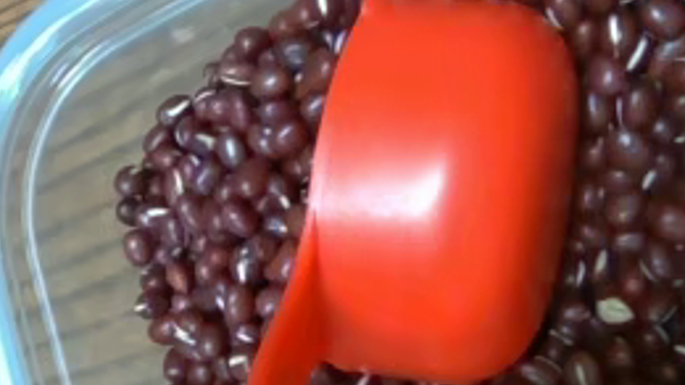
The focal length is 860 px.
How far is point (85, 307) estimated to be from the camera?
0.216 metres

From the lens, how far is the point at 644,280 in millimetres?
134

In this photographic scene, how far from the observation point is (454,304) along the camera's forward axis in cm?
12.1

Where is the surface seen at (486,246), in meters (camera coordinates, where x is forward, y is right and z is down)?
(0.120, 0.019, 0.008)

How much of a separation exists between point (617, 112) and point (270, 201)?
5.7 centimetres

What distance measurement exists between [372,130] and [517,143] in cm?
2.0

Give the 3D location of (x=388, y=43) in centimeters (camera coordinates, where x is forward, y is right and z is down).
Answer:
(12.7, 0.6, -2.1)

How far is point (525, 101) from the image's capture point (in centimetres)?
12.4

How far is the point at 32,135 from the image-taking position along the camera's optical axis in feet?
0.453

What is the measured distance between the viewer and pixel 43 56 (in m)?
0.133

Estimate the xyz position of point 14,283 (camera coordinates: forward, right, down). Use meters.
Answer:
(0.138, -0.055, 0.015)

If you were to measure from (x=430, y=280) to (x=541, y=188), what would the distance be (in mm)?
21

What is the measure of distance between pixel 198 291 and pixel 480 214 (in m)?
0.061

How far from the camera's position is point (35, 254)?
0.468 feet

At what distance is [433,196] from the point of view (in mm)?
119

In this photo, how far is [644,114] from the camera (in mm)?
133

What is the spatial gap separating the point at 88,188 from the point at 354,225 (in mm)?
117
